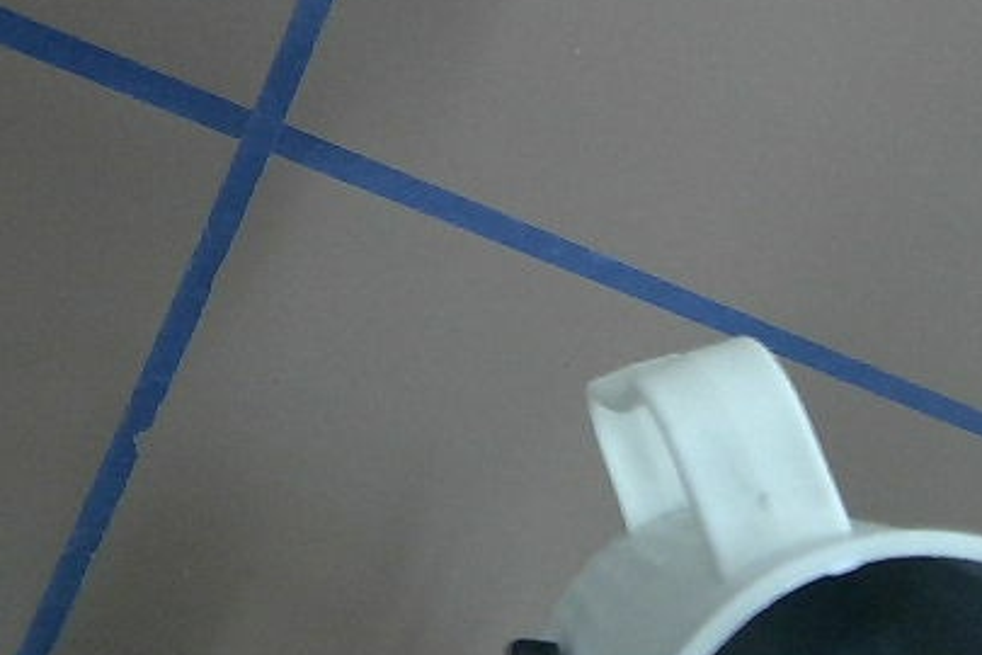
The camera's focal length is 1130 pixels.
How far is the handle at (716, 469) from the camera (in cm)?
16.1
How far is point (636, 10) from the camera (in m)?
0.377
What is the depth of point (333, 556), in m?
0.383
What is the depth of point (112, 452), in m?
0.349
